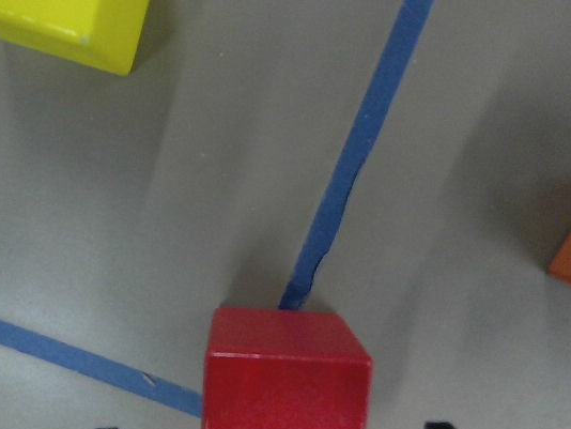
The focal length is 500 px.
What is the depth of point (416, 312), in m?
0.191
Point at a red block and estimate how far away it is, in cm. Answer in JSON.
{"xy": [288, 377], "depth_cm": 14.6}
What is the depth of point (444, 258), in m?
0.187
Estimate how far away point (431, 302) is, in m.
0.190
